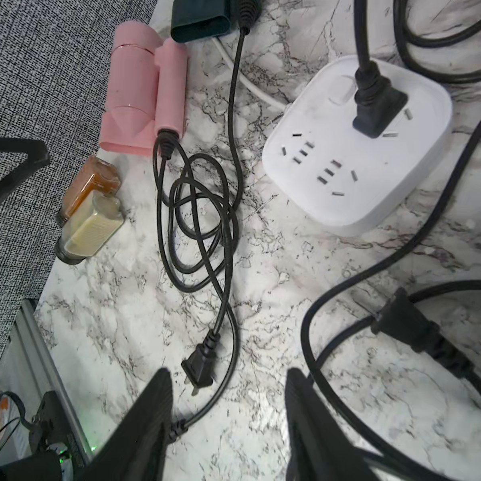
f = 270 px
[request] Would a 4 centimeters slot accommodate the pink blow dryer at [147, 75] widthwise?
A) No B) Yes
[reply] A
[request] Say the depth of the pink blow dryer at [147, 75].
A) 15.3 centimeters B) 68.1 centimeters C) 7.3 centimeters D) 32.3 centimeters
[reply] D
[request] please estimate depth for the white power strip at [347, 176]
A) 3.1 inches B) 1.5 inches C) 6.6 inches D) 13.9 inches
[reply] C
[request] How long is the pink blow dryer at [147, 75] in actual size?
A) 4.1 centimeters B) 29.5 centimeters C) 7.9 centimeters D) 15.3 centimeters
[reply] D
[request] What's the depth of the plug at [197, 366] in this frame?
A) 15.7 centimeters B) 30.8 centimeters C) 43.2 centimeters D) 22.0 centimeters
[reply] D
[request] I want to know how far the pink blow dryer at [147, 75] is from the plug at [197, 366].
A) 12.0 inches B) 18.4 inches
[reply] A
